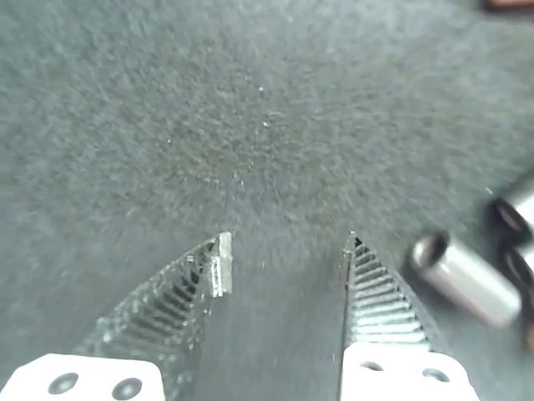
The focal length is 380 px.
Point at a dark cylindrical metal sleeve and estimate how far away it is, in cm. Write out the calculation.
Location: (460, 275)
Edges: (418, 241), (514, 318)
Size in the image = sqrt((514 - 418)**2 + (318 - 241)**2) = 123 px
Actual size ~ 4.3 cm
Distance from the camera = focal length * actual size / size in the image = 380 * 4.3 / 123 = 13.3 cm
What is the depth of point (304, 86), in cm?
11.7
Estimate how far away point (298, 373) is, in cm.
14.3
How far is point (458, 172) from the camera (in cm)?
12.7
